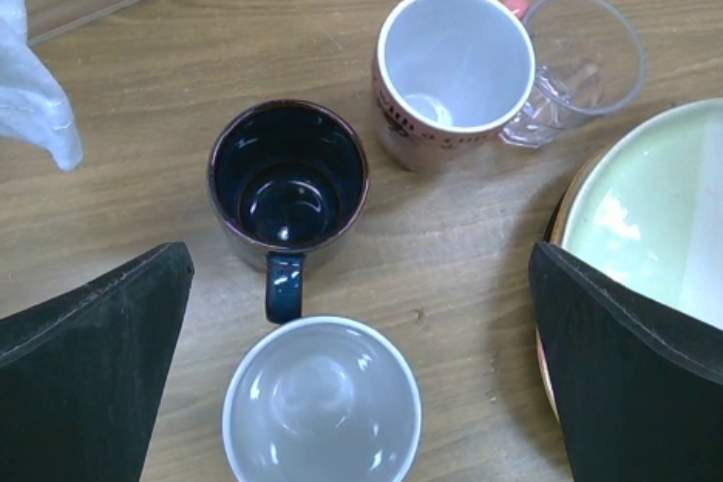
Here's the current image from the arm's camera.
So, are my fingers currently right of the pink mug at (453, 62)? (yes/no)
no
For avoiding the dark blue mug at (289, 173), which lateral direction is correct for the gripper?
right
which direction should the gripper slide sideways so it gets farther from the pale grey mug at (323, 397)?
right
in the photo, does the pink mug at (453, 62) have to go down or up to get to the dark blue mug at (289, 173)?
down
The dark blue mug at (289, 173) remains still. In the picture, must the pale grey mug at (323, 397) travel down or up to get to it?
up
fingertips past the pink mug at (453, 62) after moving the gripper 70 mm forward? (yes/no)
no
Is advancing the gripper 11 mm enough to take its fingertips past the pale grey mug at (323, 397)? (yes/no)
no
